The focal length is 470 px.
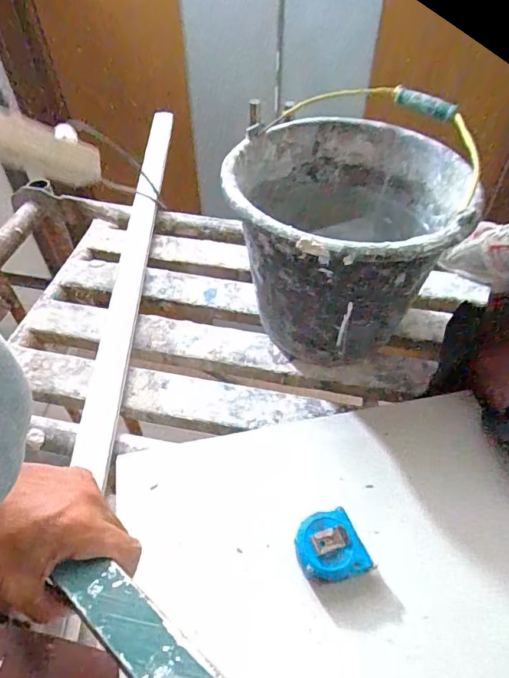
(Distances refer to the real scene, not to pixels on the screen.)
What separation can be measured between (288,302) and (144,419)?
23.3cm

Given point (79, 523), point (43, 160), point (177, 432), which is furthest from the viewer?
point (43, 160)

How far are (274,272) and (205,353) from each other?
17.9cm

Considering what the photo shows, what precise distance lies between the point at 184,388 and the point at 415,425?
0.285 meters

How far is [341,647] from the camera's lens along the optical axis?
406 mm

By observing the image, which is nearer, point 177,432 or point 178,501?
point 178,501

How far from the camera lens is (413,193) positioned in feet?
1.973

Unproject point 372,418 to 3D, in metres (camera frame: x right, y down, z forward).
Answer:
(0.134, 0.090, 0.529)

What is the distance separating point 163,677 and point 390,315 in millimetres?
407

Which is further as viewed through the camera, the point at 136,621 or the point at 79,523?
the point at 79,523

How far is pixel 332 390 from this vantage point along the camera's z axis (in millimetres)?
621

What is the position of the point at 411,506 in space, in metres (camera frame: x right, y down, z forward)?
(0.161, 0.172, 0.481)

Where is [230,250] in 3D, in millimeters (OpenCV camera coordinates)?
(-41, -151, 800)

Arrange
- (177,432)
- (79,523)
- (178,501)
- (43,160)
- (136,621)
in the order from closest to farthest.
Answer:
1. (136,621)
2. (79,523)
3. (178,501)
4. (177,432)
5. (43,160)

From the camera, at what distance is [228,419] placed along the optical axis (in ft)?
1.891

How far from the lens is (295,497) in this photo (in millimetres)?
484

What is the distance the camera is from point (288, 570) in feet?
1.453

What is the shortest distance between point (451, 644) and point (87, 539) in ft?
1.061

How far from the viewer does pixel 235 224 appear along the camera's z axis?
820 mm

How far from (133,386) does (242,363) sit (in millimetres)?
146

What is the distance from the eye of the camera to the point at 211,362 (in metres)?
0.643

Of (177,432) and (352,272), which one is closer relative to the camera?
(352,272)

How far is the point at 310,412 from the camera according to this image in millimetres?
577
